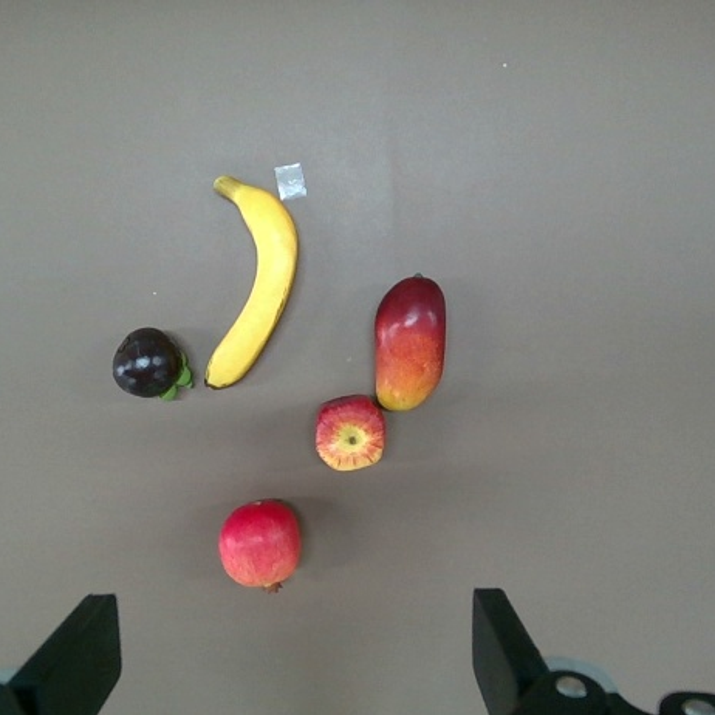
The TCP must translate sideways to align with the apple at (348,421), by 2.0 cm right.
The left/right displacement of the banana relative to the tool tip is 5.3 cm left.
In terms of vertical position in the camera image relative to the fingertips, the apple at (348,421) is further up.
